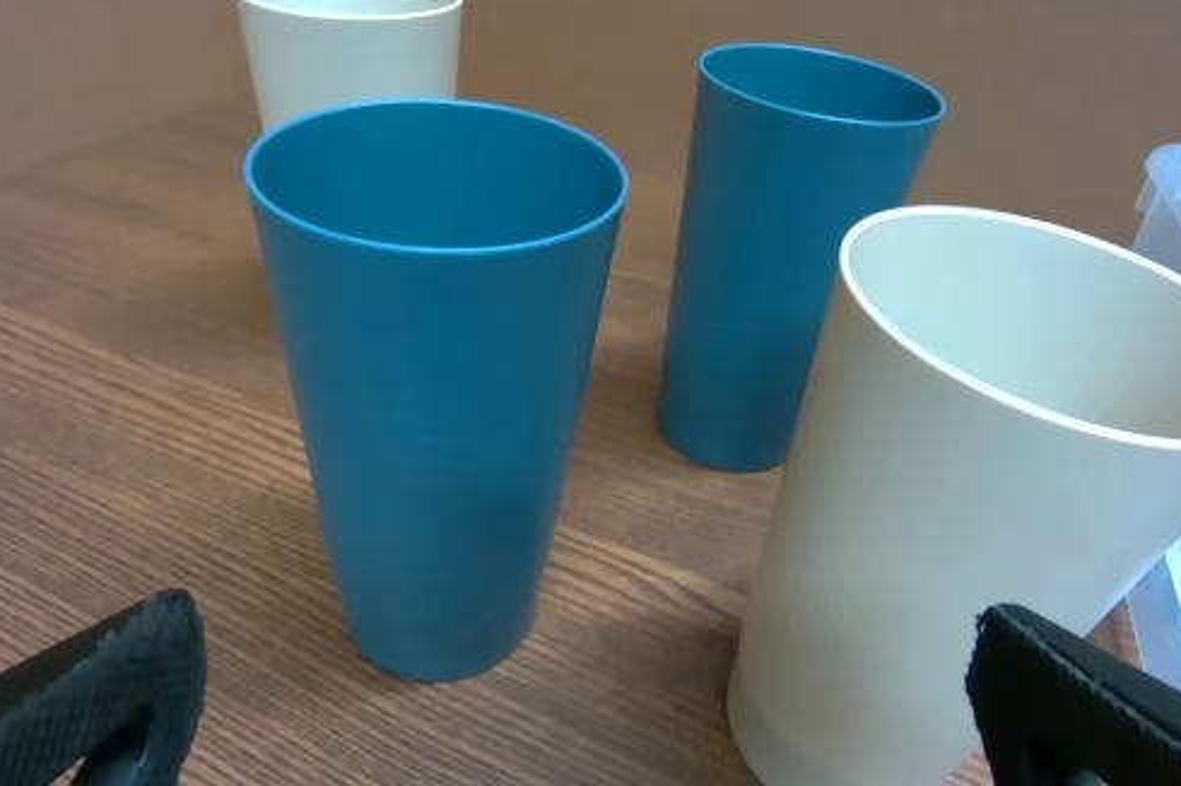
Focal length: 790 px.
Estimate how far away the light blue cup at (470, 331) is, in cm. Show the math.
Real size ≈ 16.3 cm
Edge pixels: (419, 101), (532, 610)
Size in pixels = √((532 - 419)² + (610 - 101)²) = 521 px
Depth = focal length · real size / size in pixels = 790 · 16.3 / 521 = 24.7 cm
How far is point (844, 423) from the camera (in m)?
0.167
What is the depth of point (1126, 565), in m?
0.152
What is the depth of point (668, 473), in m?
0.349
